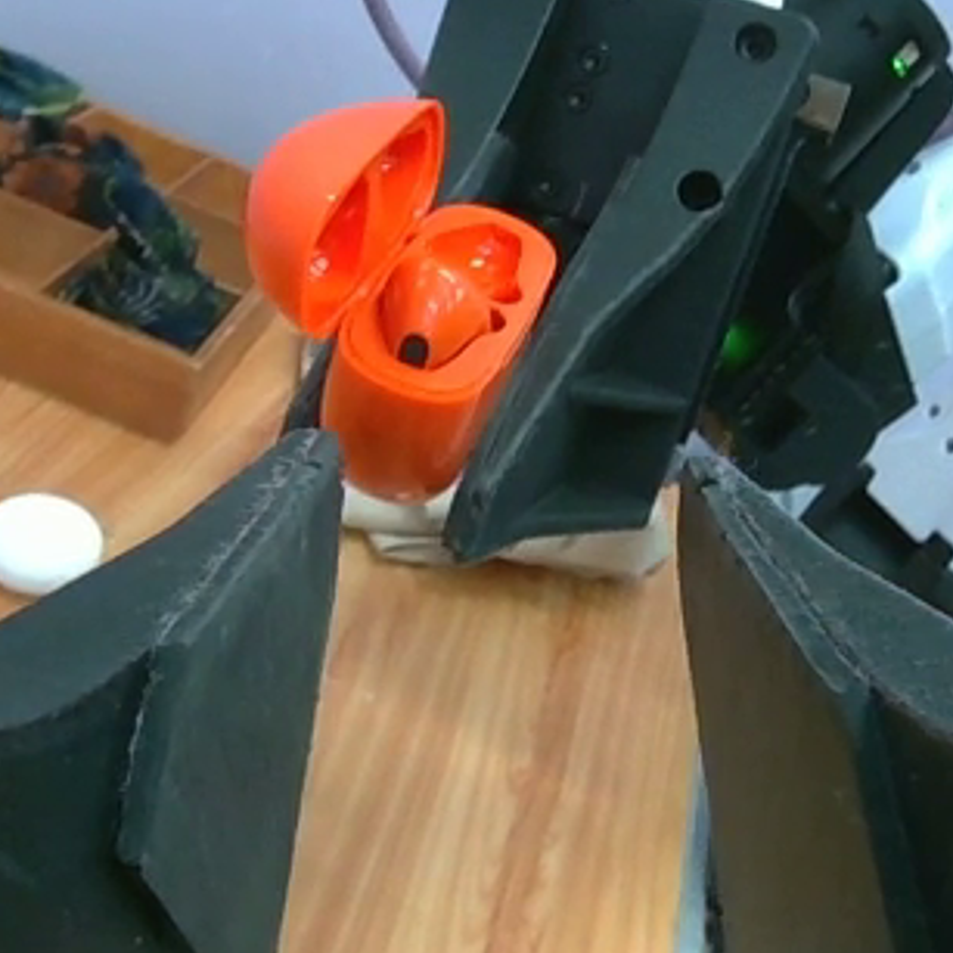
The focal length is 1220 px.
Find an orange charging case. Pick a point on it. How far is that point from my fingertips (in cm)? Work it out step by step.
Where the fingertips would meet: at (500, 469), depth ≈ 14.9 cm
Orange charging case: at (429, 293), depth ≈ 15.3 cm
Ahead = object depth - fingertip depth = 15.3 - 14.9 = 0.4 cm
Right of the fingertips ≈ -0.9 cm
Down from the fingertips ≈ -2.2 cm
Distance = sqrt(ahead^2 + right^2 + down^2) = sqrt(0.4^2 + (-0.9)^2 + (-2.2)^2) = 2.4 cm
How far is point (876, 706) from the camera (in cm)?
7.2
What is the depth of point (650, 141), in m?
0.216
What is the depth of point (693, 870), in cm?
49.6
